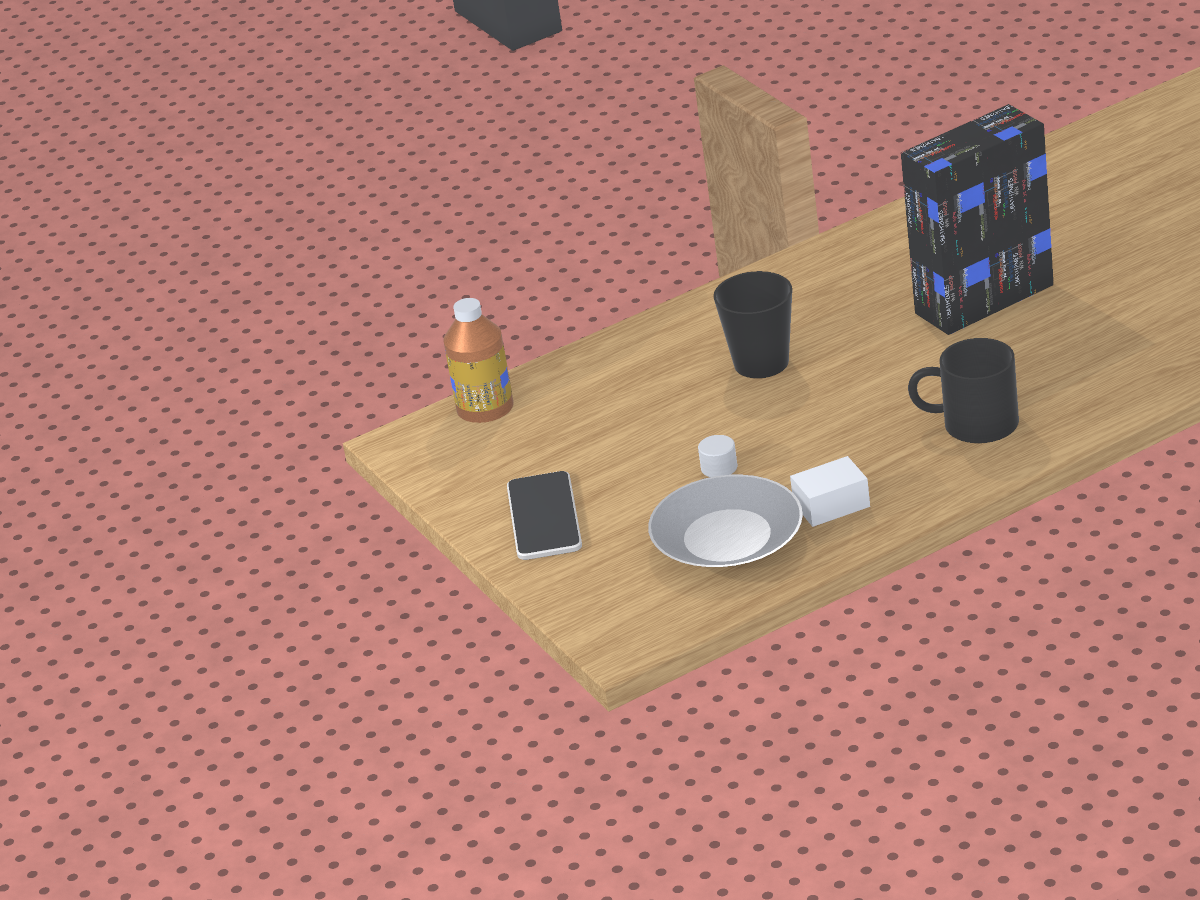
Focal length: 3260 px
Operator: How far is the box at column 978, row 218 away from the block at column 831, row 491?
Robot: 42 centimetres
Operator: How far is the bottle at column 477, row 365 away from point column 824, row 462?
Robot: 41 centimetres
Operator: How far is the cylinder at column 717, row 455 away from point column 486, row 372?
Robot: 30 centimetres
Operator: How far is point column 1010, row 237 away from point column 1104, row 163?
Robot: 34 centimetres
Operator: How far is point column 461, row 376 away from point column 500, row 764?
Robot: 112 centimetres
